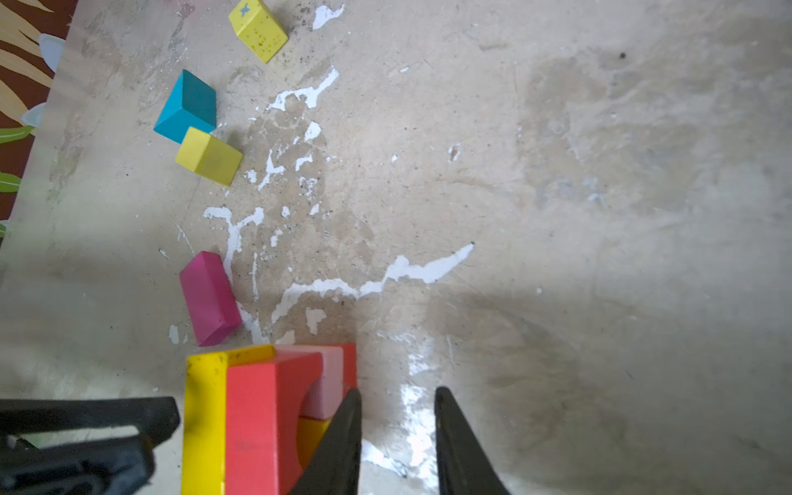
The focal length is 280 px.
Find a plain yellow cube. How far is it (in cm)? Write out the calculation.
Position in the image: (209, 155)
Edges: (200, 175), (217, 138)
Span in pixels = sqrt((217 - 200)**2 + (175 - 138)**2) = 41 px
True span ~ 3.0 cm
Depth = focal length * true span / span in pixels = 280 * 3.0 / 41 = 20.5 cm
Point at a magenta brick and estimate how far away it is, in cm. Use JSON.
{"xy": [209, 298], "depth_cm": 19.9}
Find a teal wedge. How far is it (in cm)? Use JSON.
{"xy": [186, 108], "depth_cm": 23.6}
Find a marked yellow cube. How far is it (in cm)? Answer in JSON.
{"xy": [256, 29], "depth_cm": 22.4}
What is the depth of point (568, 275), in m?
0.130
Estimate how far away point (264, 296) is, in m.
0.199
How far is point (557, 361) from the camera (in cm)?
12.6
